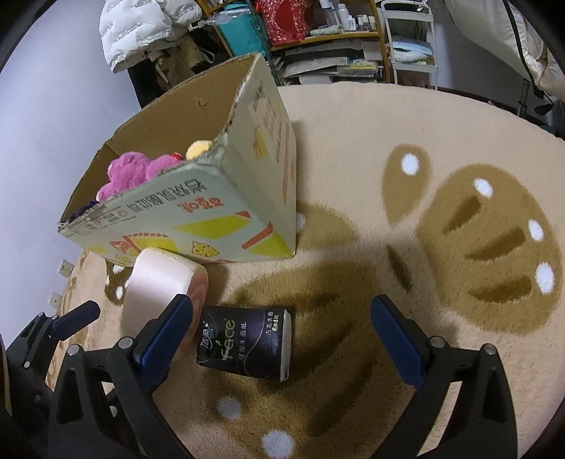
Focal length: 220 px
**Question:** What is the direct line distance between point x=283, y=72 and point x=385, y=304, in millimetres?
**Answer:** 1053

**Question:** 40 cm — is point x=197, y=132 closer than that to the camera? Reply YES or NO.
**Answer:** YES.

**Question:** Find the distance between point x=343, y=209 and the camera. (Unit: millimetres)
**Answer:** 169

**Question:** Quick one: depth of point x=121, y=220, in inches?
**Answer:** 4.6

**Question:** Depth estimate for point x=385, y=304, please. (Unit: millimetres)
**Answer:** 93

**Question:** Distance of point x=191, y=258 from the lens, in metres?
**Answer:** 0.175

